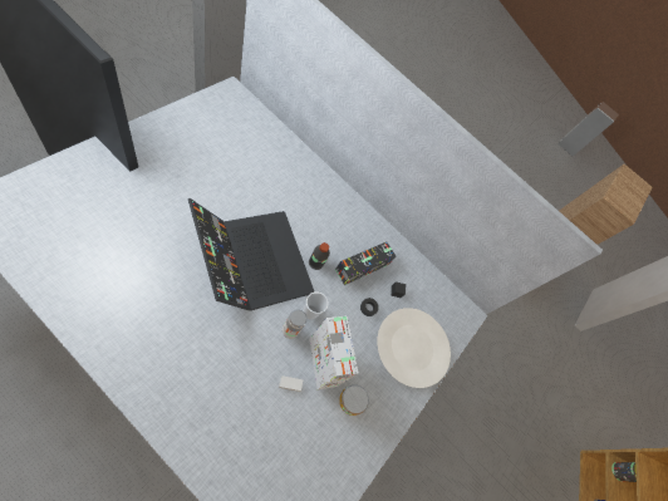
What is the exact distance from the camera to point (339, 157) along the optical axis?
1614mm

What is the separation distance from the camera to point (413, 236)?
1.589 meters

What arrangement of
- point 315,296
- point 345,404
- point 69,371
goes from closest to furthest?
1. point 345,404
2. point 315,296
3. point 69,371

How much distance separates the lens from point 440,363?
1333 mm

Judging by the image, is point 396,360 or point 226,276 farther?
point 396,360

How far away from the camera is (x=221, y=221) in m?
1.333

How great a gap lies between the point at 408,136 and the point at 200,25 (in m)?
1.277

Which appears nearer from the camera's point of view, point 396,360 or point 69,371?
point 396,360

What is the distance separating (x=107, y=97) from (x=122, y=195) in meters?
0.330

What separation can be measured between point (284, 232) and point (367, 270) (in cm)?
31.7

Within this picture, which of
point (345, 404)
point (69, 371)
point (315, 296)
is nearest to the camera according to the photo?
point (345, 404)

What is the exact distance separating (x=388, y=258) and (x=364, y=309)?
0.202m

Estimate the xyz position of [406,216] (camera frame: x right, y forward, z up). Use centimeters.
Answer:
(28.3, 155.0, 13.2)

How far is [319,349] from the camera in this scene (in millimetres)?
1158

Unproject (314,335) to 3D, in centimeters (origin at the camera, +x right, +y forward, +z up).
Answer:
(-5.7, 120.5, -25.8)

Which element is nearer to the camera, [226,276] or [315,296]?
[226,276]

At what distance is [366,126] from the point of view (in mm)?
1419

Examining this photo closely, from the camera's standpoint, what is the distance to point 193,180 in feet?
4.637

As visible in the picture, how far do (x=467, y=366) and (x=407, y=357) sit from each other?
3.677 feet

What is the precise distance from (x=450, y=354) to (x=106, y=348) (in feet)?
3.441

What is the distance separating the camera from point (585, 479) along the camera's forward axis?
6.984 feet

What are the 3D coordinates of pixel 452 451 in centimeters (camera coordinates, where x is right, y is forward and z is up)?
(60.9, 202.2, -102.9)

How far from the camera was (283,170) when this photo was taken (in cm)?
153.7
